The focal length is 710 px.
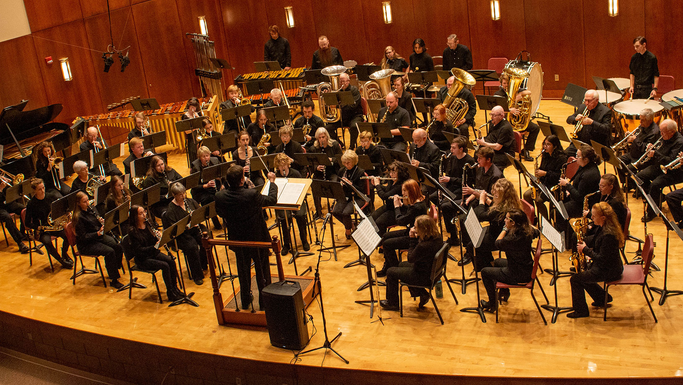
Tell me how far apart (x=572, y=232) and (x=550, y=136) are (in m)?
1.22

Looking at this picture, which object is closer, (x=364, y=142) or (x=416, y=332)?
(x=416, y=332)

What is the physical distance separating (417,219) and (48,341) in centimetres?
443

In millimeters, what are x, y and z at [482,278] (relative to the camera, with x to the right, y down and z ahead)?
(1360, 829, 6817)

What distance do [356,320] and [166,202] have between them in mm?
3328

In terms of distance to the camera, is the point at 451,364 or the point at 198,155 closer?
the point at 451,364

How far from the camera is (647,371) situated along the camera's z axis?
5681mm

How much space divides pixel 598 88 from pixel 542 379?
22.2 feet

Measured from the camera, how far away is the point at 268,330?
6785mm

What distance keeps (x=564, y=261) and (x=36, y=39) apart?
9453mm

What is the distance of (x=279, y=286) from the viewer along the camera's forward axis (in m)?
6.65

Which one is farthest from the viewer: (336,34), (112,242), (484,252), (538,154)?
(336,34)

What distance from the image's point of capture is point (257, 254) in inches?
275

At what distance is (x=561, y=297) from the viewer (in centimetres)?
701

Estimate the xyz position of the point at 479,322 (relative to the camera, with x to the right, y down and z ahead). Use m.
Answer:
(1.32, 1.25, 6.75)

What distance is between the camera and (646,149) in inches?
320

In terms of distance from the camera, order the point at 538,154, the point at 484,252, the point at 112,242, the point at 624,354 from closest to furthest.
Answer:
the point at 624,354
the point at 484,252
the point at 112,242
the point at 538,154

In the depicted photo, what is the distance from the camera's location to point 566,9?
12.6 meters

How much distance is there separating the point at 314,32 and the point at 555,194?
8378 mm

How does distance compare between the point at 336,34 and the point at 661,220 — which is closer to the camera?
the point at 661,220

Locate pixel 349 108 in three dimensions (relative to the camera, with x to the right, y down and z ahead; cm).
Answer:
(13, -129, 1087)

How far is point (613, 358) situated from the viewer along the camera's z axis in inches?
233

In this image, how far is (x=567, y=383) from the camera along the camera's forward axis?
5717 mm
